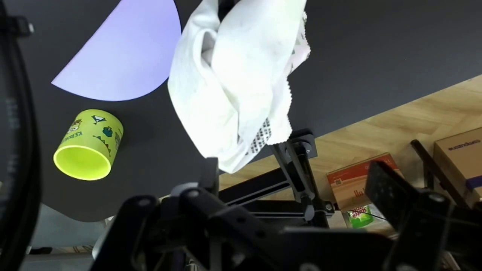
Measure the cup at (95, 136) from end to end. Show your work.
Actual size ~ 12.7 cm
Edge pixels: (73, 177), (109, 113)
Apparent size = sqrt((109 - 73)**2 + (177 - 113)**2) = 73 px
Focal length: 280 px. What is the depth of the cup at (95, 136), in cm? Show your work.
Depth = focal length * actual size / apparent size = 280 * 12.7 / 73 = 48.7 cm
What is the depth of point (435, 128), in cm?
169.1
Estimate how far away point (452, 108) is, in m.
1.589
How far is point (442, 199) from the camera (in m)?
0.114
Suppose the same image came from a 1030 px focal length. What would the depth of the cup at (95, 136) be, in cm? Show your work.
Depth = focal length * actual size / apparent size = 1030 * 12.7 / 73 = 179.2 cm
